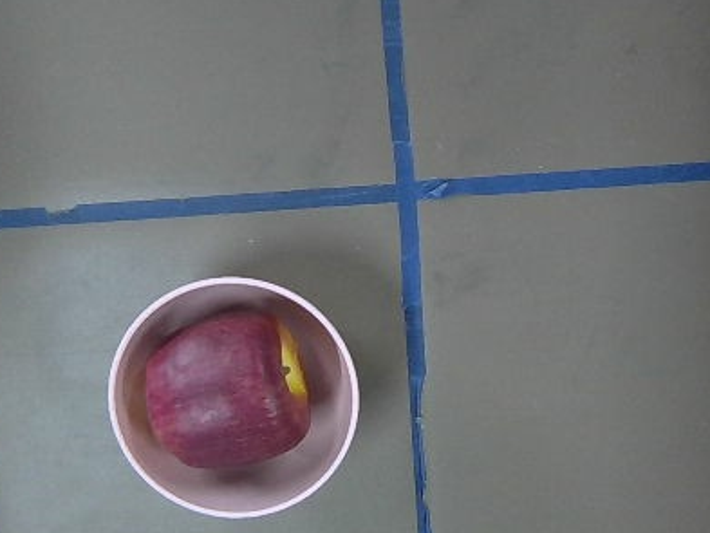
> Could you check if the point at (118, 383) is closer to the camera than 30 inches?
yes
> Compute the depth of the point at (539, 273) in camera coordinates. Report lengths in inches.
Approximately 17.7 inches.
> I need the actual distance from the point at (56, 253) to the point at (168, 250), not the on-screen one. Report lengths in inches.
It comes to 2.3 inches.
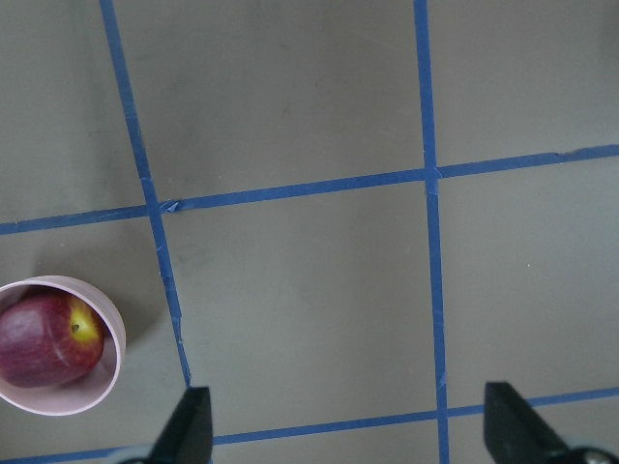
> Could you check if the point at (268, 428) is closer to the camera than 43 inches?
yes
> Compute the depth of the point at (315, 238) in camera coordinates. Report lengths in inches.
Approximately 15.4 inches.
> I need the actual distance from the point at (28, 126) to the point at (173, 401), not the on-screen one. Report lengths in inches.
It comes to 10.9 inches.
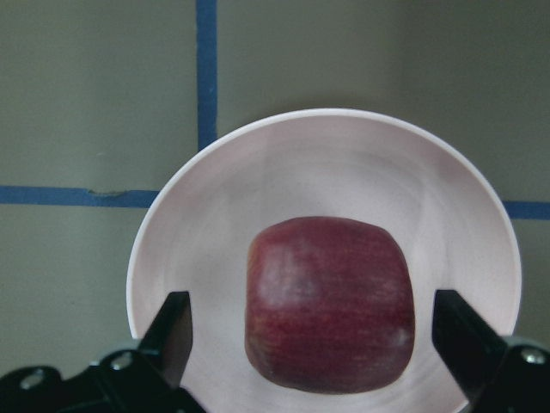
> Could you check if the point at (26, 266) is closer to the camera than 4 inches?
no
> Compute the depth of the point at (164, 16) in camera coordinates. Report lengths in inches.
Approximately 7.5 inches.
> I need the actual distance from the point at (205, 70) to the point at (119, 390), not the on-screen one. Report lengths in inches.
It comes to 6.0 inches.
